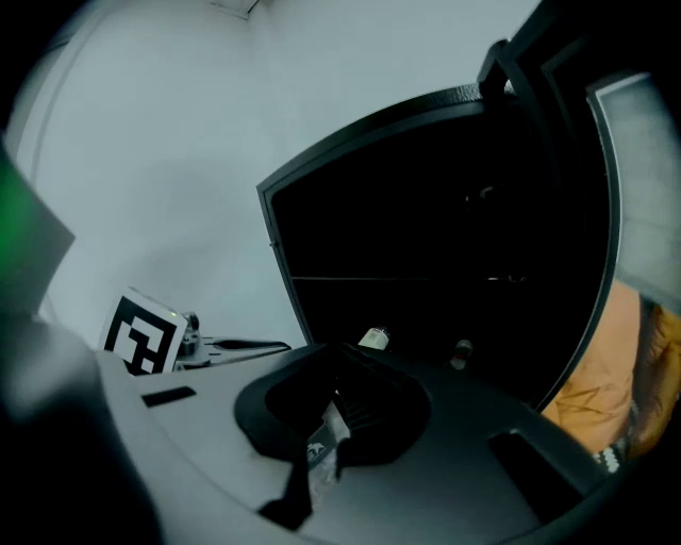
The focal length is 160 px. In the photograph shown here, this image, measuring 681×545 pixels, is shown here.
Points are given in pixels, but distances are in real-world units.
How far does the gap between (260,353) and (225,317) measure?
0.474 metres

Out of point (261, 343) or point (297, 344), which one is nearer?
point (261, 343)

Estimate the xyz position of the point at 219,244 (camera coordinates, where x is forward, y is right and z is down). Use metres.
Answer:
(0.480, -0.416, -0.076)

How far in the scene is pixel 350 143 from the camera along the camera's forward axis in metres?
0.148

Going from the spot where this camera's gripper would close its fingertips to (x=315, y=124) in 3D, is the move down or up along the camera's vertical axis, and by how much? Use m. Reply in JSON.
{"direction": "up", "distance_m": 0.585}

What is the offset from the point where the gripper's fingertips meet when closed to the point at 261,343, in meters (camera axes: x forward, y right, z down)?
(0.083, -0.097, 0.050)

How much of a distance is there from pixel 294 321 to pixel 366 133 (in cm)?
73.5

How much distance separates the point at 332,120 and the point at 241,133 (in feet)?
1.300

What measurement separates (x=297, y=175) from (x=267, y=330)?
61.1 centimetres

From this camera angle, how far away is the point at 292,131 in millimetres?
523

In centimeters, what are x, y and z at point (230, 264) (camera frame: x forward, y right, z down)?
(50.9, -38.9, -0.6)

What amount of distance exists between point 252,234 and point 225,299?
26.4cm

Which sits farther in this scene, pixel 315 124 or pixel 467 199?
pixel 315 124

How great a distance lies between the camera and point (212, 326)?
444mm

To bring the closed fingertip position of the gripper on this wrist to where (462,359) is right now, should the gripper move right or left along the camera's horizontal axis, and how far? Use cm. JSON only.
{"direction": "right", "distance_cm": 26.7}

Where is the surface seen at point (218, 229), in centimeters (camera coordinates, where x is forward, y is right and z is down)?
(47.6, -42.2, -12.8)

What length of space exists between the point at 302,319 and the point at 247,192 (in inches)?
21.74

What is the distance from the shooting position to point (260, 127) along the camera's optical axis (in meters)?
0.556

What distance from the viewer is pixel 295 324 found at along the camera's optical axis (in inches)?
27.97

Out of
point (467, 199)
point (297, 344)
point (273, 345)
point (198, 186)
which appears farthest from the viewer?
point (297, 344)

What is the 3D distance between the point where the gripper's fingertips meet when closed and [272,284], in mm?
595

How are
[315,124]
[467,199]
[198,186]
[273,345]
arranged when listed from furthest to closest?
1. [315,124]
2. [198,186]
3. [273,345]
4. [467,199]

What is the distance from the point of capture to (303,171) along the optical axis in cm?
19.3

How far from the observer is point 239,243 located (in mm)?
537

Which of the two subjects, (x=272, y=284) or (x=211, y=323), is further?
(x=272, y=284)

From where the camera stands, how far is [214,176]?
446mm

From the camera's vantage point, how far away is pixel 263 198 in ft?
0.837
